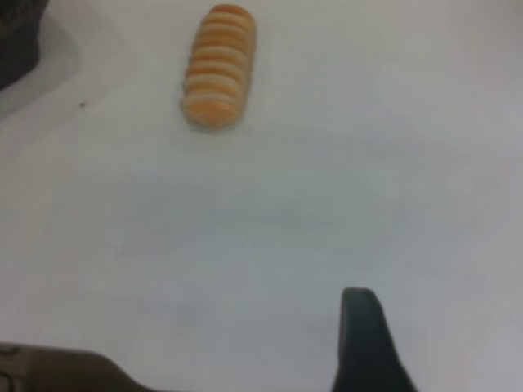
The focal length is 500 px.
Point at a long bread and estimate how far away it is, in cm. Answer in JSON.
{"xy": [218, 66], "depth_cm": 49.0}
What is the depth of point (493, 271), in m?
0.44
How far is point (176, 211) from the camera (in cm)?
46.3
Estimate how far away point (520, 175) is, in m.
0.48
